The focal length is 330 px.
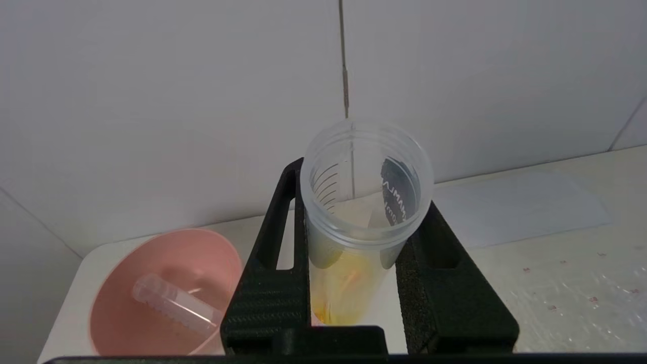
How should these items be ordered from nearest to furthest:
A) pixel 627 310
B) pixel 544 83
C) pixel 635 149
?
pixel 627 310 < pixel 544 83 < pixel 635 149

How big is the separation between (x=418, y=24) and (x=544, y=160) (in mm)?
314

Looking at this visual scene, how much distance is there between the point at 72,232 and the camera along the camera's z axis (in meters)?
0.43

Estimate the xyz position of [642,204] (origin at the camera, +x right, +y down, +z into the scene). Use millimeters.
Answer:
(415, 32, 417)

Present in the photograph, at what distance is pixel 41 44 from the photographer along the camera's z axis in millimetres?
277

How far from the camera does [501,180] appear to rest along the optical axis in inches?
18.51

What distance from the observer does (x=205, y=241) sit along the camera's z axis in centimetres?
37.6

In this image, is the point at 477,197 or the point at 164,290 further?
the point at 477,197

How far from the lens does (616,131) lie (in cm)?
45.8

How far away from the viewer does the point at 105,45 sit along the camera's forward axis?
28.7 cm

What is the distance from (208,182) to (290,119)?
0.14m

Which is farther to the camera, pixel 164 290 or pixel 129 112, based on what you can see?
pixel 164 290

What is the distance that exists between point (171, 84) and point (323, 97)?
0.511ft

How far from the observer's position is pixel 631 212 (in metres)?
0.41

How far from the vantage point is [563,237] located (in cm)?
39.5

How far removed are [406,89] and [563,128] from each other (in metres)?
0.25

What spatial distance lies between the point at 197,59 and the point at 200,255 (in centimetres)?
21.9

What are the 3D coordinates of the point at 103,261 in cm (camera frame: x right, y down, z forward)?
(-29.9, 11.3, 44.6)

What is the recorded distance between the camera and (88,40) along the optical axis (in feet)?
0.92

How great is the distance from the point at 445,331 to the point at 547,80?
42.8 cm

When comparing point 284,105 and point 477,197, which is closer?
point 284,105

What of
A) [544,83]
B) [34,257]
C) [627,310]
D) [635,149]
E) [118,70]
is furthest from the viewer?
[635,149]

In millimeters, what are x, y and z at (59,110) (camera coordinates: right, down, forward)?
(-257, -68, 318)
